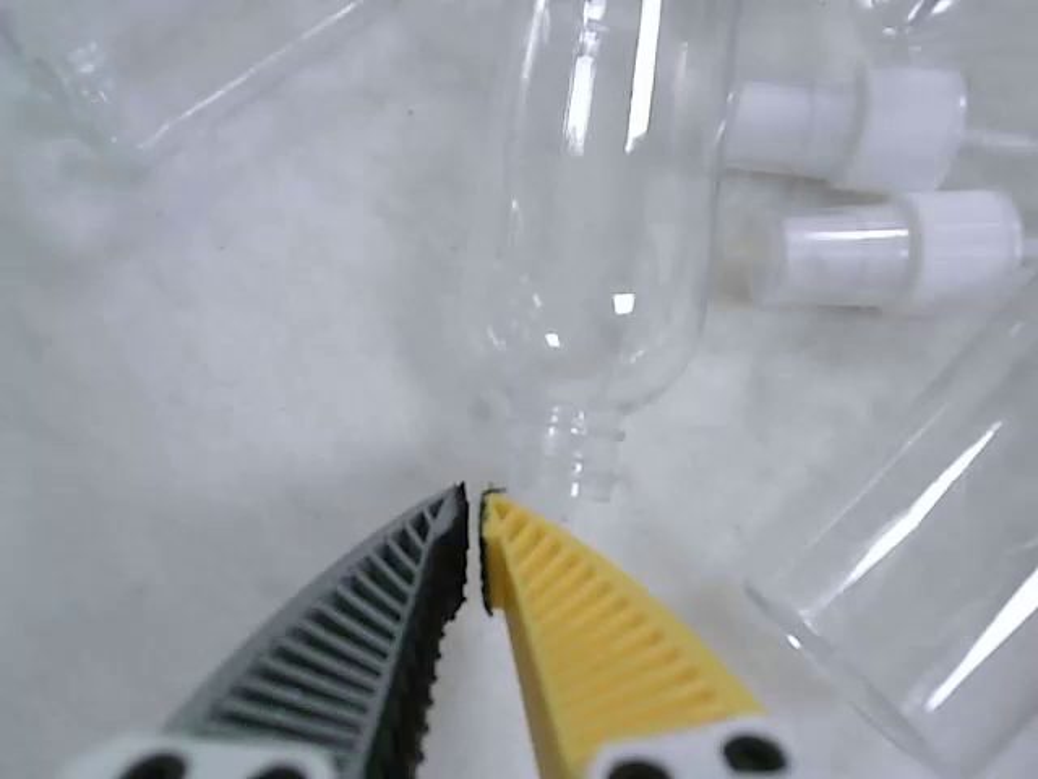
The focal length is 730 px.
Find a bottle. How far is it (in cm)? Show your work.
Pixel: (586, 296)
Endpoints: (476, 235), (710, 265)
Apparent span = sqrt((710 - 476)**2 + (265 - 235)**2) = 236 px
Real span ~ 4.9 cm
Distance from the camera = focal length * real span / apparent span = 730 * 4.9 / 236 = 15.2 cm
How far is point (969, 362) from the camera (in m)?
0.147
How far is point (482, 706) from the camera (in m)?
0.137
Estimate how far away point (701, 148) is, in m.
0.154
